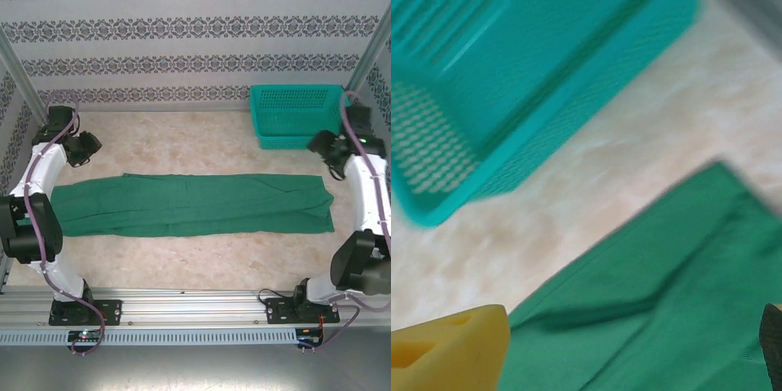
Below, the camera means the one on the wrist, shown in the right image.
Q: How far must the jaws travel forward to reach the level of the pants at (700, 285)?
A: 158 mm
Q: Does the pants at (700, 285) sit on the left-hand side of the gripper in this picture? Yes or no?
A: No
